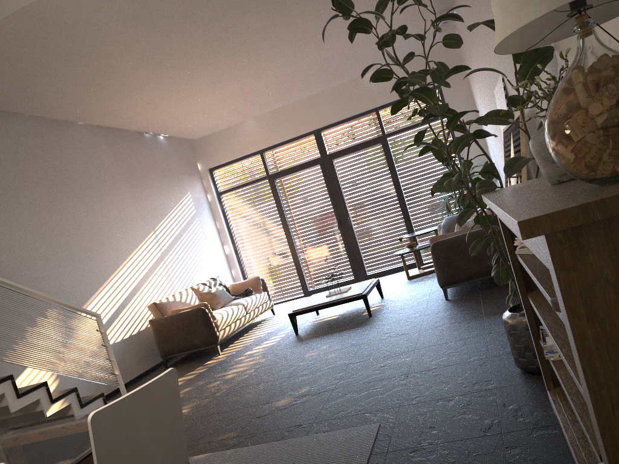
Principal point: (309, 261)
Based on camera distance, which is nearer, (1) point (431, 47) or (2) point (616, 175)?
(2) point (616, 175)

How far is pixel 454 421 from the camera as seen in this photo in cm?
299

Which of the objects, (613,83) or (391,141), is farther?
(391,141)

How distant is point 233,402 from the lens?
15.4 ft

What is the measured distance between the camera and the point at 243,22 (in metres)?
5.35

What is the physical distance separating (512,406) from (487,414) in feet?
0.47

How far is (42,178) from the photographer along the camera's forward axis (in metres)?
6.40

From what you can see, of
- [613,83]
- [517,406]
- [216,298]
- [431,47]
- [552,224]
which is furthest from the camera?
[216,298]

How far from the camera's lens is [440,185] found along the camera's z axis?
10.1 ft

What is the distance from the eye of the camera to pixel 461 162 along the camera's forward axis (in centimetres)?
842

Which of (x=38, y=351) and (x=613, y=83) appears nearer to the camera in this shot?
(x=613, y=83)

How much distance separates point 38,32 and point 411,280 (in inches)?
232

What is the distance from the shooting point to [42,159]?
6486 millimetres

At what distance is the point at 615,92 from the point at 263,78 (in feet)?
22.3

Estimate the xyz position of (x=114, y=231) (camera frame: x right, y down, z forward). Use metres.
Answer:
(-2.70, -0.41, 7.42)

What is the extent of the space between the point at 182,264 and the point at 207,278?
734mm

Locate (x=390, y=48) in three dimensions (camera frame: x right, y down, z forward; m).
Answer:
(1.20, -3.14, 7.87)

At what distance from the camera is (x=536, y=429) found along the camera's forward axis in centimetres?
262

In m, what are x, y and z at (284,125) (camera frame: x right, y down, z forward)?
(-0.46, -2.47, 9.77)

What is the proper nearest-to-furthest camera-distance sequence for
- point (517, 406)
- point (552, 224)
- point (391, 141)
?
point (552, 224), point (517, 406), point (391, 141)

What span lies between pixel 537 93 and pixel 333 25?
5.06 meters

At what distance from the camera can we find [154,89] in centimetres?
651

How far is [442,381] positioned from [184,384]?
333 centimetres
